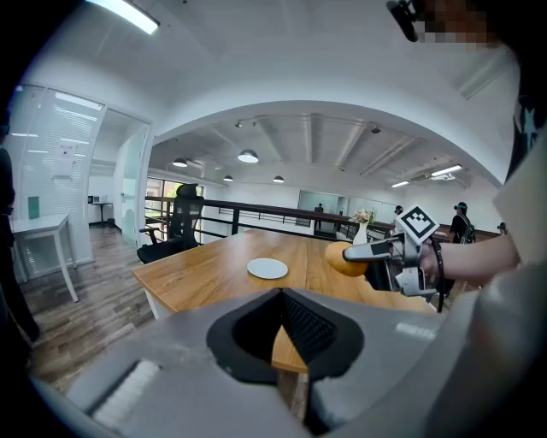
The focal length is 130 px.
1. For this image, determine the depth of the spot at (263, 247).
about 0.711 m
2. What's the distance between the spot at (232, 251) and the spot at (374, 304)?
about 0.606 m
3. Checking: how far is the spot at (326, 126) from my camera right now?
about 3.174 m
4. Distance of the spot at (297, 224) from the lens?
about 6.571 m
